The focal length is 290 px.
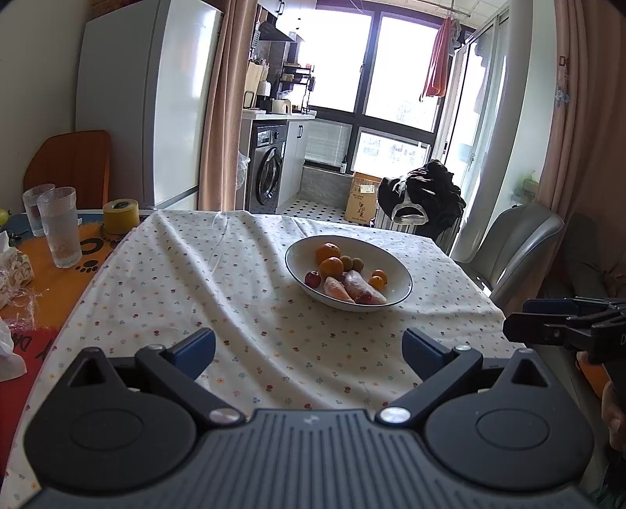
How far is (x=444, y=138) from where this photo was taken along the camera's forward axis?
92.72 inches

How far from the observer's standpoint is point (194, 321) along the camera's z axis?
13.32 inches

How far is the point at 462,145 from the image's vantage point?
178.8cm

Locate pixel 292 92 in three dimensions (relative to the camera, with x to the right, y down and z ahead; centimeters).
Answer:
(-17.8, -170.0, 258.1)

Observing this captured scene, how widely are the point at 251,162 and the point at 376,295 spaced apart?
1.51m

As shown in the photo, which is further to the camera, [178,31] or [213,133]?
[213,133]

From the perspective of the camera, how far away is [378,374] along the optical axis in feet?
1.05

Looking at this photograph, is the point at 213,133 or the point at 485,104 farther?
the point at 485,104

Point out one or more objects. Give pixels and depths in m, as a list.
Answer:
- grey chair (516, 243): 1.041 m
- white bowl (395, 262): 0.492 m
- yellow tape roll (120, 215): 0.475 m

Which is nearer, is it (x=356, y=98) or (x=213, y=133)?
(x=213, y=133)

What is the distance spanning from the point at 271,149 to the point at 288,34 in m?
1.02

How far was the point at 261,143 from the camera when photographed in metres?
1.73

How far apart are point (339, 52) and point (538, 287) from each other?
2.69 meters

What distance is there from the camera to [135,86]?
76.2cm

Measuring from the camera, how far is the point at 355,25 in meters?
2.17

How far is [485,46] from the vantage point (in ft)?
4.39

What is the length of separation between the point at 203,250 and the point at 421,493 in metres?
0.50

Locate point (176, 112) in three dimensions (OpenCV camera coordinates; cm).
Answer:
(-50.9, -56.5, 92.3)
